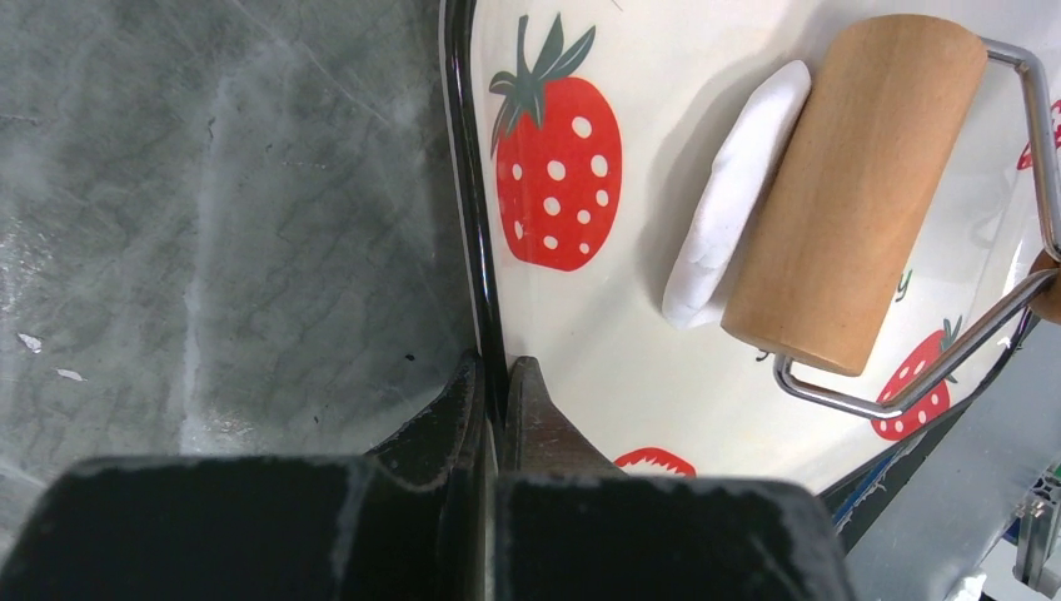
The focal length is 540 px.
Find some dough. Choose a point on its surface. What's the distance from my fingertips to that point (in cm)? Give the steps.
Where the fingertips would meet: pixel (506, 367), depth: about 14.9 cm
Dough: pixel (738, 189), depth: about 14.8 cm
Forward = object depth - fingertip depth = 14.8 - 14.9 = -0.1 cm
Right of the fingertips: about 6.4 cm
Down from the fingertips: about -4.9 cm
Straight-line distance = sqrt(forward^2 + right^2 + down^2) = sqrt((-0.1)^2 + 6.4^2 + (-4.9)^2) = 8.1 cm
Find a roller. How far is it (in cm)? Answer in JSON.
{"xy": [850, 189], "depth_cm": 14.1}
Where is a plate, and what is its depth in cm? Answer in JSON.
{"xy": [588, 339], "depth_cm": 16.7}
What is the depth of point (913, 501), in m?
0.407
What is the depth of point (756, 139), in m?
0.147
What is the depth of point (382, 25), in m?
0.109
